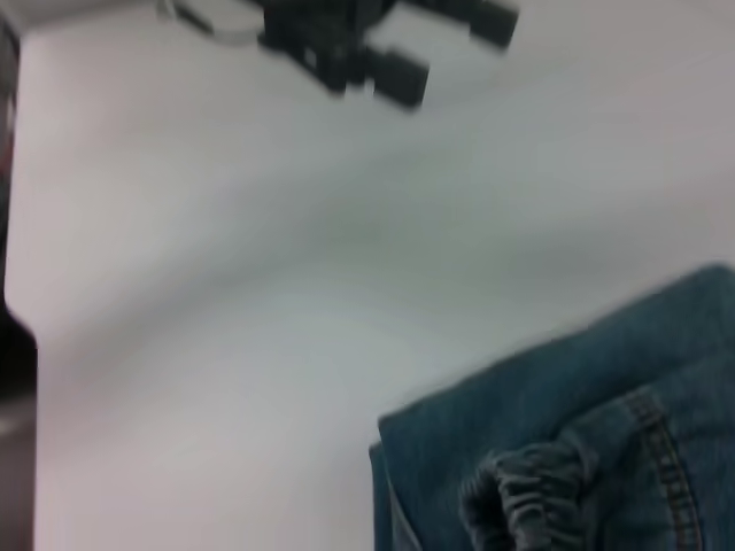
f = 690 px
Operator: Is point (288, 273) set back farther from the camera than point (608, 64)?
[A] No
[B] Yes
Robot: [A] No
Operator: Quick one: depth of point (540, 125)?
[A] 20 inches
[B] 36 inches
[C] 66 inches
Robot: [A] 20 inches
Operator: Is it point (655, 355) or point (570, 255) that's closer to the camera?
[A] point (655, 355)
[B] point (570, 255)
Robot: [A] point (655, 355)
Operator: Give an estimate of the distance between point (655, 355) and point (288, 273).
[A] 9 inches
[B] 16 inches
Robot: [A] 9 inches
Operator: Pick the farther one: point (660, 102) or point (40, 411).
[A] point (40, 411)
[B] point (660, 102)
Robot: [B] point (660, 102)
Operator: What's the length of the vector from point (608, 64) to point (40, 411)?
[A] 4 inches
[B] 19 inches
[C] 9 inches
[D] 2 inches
Robot: [B] 19 inches
